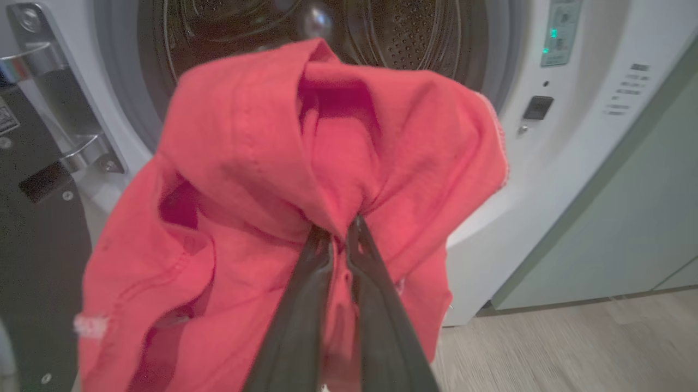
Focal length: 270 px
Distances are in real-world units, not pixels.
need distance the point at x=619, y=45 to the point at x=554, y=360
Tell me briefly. 0.603 metres or so.
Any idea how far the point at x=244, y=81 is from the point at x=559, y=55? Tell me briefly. About 0.258 metres apart.
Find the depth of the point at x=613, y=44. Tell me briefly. Depth: 0.195 metres.
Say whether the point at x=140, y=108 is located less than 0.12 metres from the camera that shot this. no
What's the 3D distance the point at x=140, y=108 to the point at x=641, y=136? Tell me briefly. It's about 0.483 metres.
